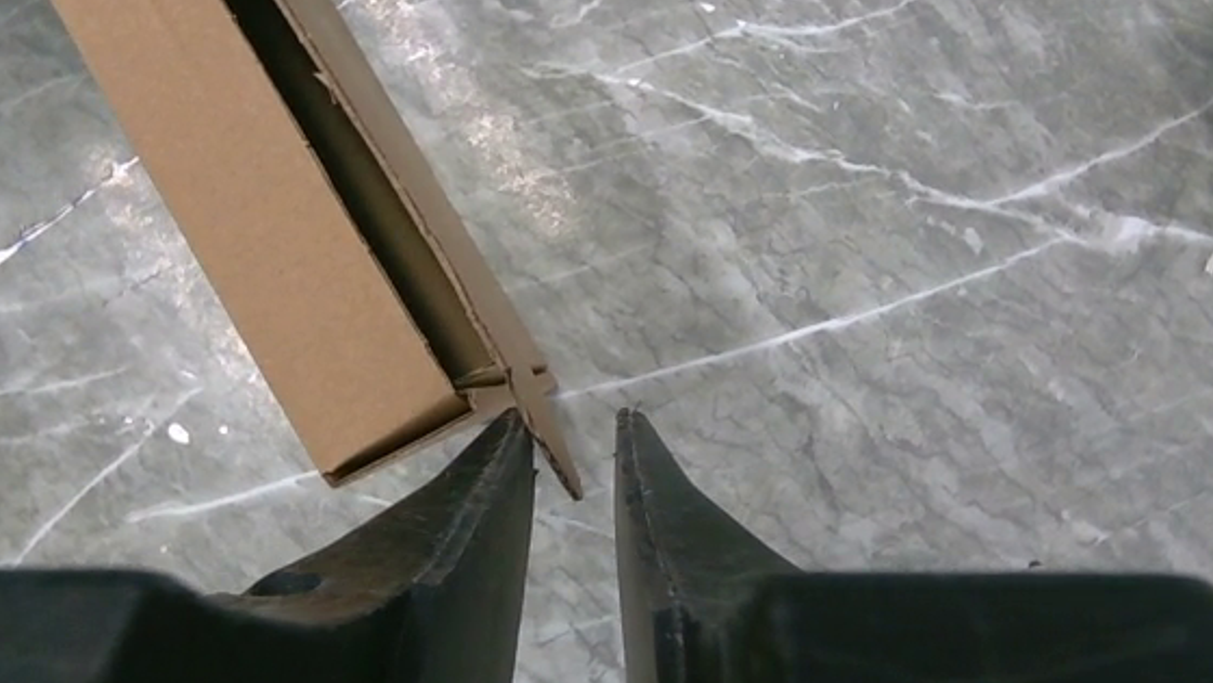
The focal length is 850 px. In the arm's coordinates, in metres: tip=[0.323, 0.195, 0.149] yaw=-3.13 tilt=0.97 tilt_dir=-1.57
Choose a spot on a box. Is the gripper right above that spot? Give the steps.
Box: at (371, 313)
Where the gripper would land: (582, 419)
Error right in the image ≈ -0.037 m
Error up in the image ≈ 0.020 m
Image right, in the arm's axes = (cos(yaw), sin(yaw)) = (cos(-3.13), sin(-3.13)) = (-1.000, -0.012)
Image up, in the arm's axes = (-sin(yaw), cos(yaw)) = (0.012, -1.000)
Move = error right · image right + error up · image up = -0.037 · (-1.000, -0.012) + 0.020 · (0.012, -1.000) = (0.037, -0.020) m
New position = tip + move = (0.323, 0.195) + (0.037, -0.020) = (0.360, 0.175) m
Distance to move = √(0.037² + (-0.020)²) = 0.042 m
Lined up (within 0.02 m)? 0.042 ≥ 0.02, so no
